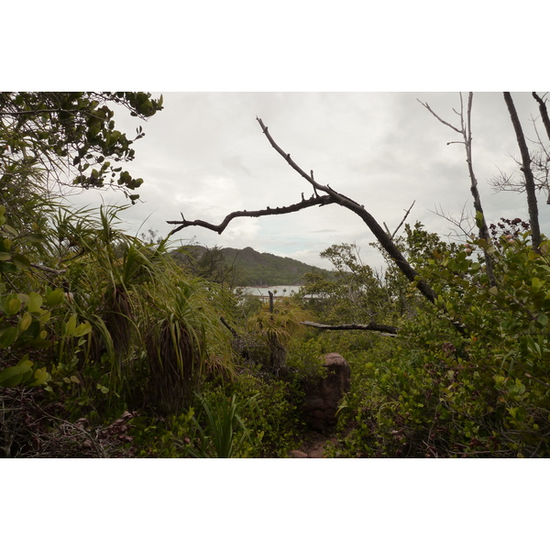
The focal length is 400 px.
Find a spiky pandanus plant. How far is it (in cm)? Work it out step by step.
Position in the image: (183, 341)
Edges: (165, 412), (198, 279)
Size in pixels = sqrt((198 - 165)^2 + (412 - 279)^2) = 137 px
Actual size: about 149.3 cm
Depth = focal length * actual size / size in pixels = 400 * 149.3 / 137 = 435.9 cm
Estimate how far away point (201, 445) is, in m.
3.893
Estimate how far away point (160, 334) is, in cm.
420.3
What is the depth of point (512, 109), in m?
4.600
